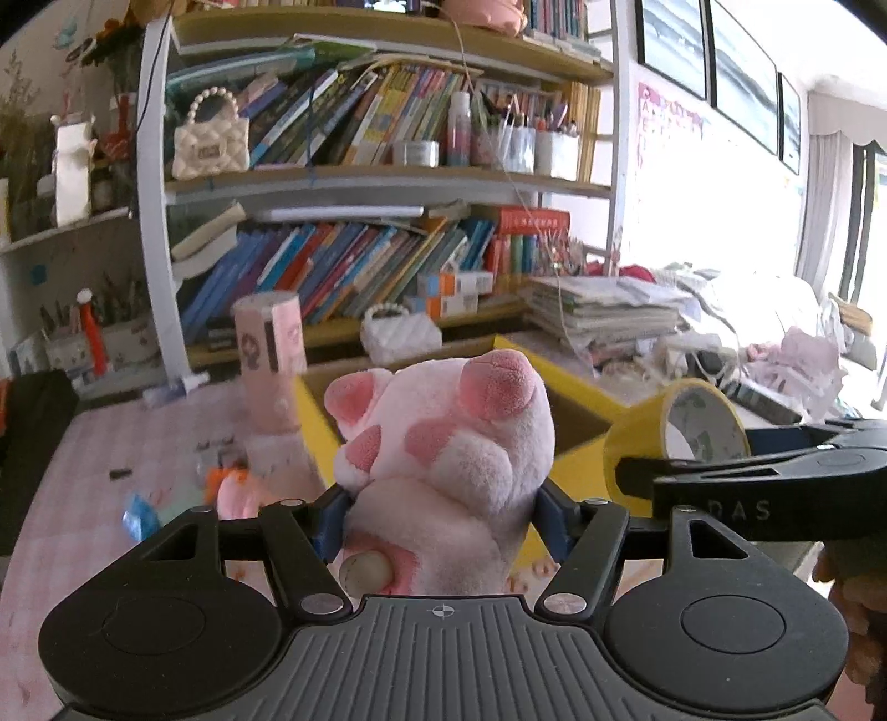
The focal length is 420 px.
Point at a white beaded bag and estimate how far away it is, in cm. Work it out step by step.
Pixel: (399, 333)
Edge pixels: (361, 342), (431, 319)
Span in pixels = √((431 − 361)² + (342 − 319)²) = 74 px
Real span ≈ 13.1 cm
Depth = focal length × real span / span in pixels = 420 × 13.1 / 74 = 74.4 cm
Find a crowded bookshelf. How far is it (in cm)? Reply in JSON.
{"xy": [361, 250], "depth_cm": 73.9}
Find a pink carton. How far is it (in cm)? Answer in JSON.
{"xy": [272, 361], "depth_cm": 45.5}
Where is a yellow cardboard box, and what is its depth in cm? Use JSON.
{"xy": [577, 389], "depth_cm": 38.7}
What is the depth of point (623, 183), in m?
0.845
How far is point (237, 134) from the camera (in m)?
0.482
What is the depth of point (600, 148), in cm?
86.1
